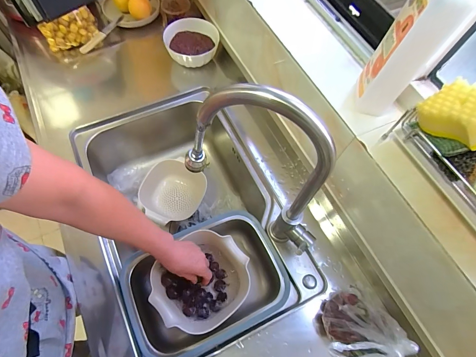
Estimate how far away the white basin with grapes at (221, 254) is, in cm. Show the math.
Endpoints: (199, 229), (199, 335)
Actual span ≈ 24.3 cm
Span in the image = 335 − 229 = 106 px
Focal length ≈ 260 px
Distance from the camera = focal length × actual span ÷ span in the image = 260 × 24.3 ÷ 106 = 59.6 cm
